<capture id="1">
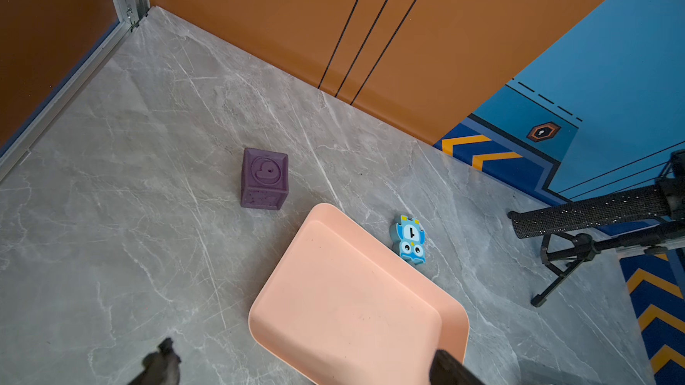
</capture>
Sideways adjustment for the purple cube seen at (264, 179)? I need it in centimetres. Left: 5.4 cm.
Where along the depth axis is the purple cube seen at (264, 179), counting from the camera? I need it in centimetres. Approximately 31.9 cm.
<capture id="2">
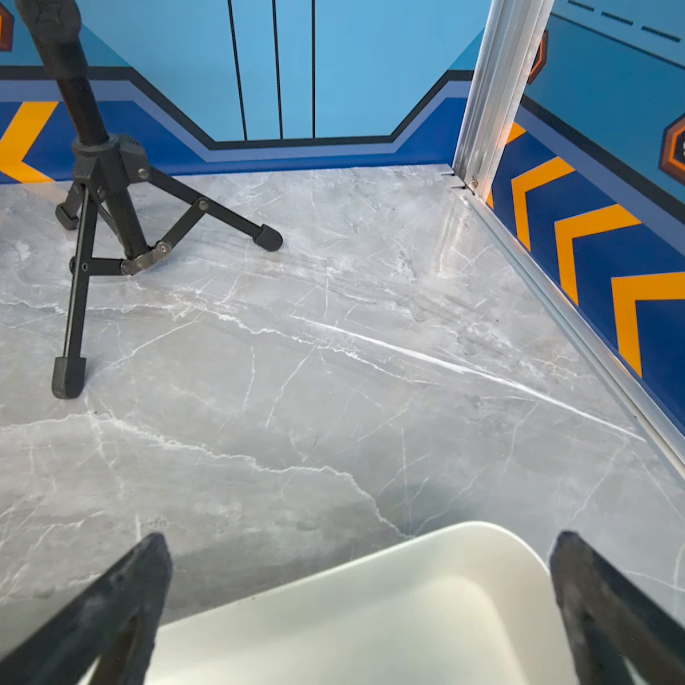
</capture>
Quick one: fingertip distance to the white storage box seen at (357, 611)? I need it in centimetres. Approximately 8.6 cm.
